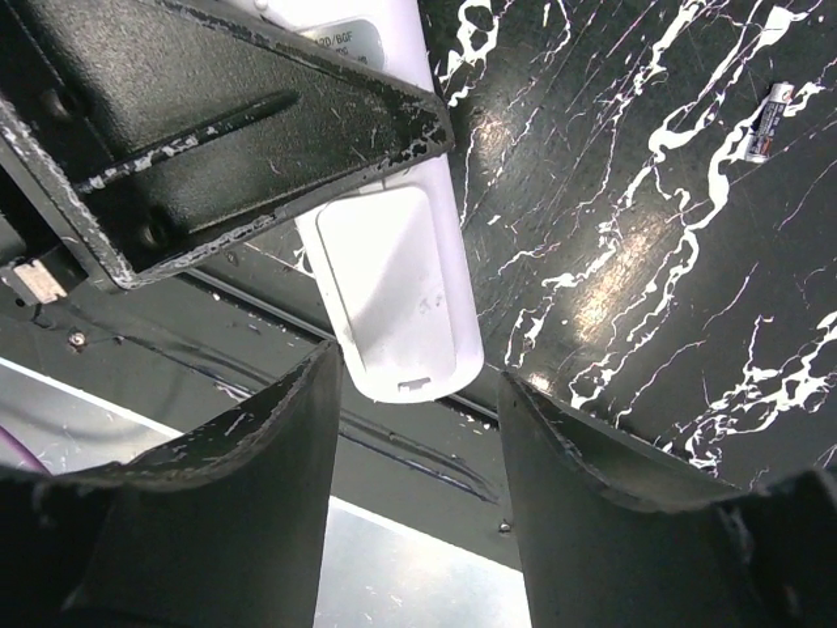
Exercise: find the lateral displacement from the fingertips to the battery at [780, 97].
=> right by 200 mm
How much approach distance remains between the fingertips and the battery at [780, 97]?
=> approximately 193 mm
